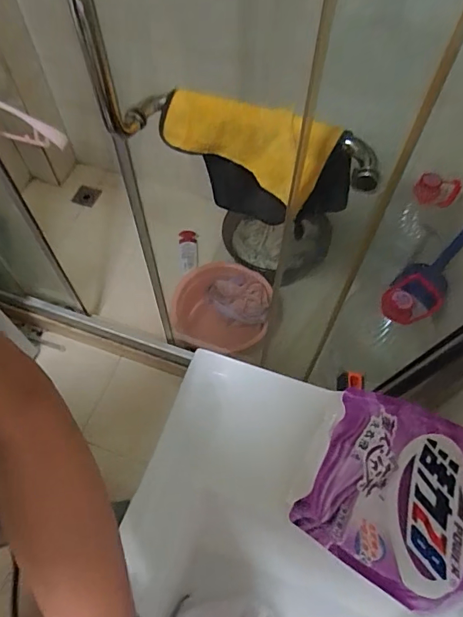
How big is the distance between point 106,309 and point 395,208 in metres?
1.052

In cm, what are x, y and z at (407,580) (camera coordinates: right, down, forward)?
(18.7, 29.3, 48.0)

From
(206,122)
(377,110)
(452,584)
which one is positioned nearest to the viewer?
(452,584)

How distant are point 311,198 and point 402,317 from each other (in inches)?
19.72

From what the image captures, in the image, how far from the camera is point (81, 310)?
4.764 feet

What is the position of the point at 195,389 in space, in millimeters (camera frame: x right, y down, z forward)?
(-50, 109, 593)

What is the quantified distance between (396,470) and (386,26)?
0.960 meters

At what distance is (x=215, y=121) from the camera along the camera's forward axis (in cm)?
67.9

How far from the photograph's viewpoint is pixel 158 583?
520 mm

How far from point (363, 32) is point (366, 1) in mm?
57

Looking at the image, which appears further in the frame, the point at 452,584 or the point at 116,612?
the point at 452,584

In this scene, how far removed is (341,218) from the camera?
136.8cm

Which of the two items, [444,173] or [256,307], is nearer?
[444,173]

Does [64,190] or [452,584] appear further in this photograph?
[64,190]

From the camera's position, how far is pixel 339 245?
143.4 cm

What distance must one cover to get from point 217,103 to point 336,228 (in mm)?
812

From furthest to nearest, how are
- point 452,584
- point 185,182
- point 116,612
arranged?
point 185,182
point 452,584
point 116,612

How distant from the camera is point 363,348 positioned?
112.6 cm

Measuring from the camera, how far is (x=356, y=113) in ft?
3.688

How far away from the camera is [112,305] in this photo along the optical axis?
1.671 metres

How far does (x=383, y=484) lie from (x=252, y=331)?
41.13 inches

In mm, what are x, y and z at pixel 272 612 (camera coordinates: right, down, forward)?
(50, 385, 556)

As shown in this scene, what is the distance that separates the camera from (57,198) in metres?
1.907
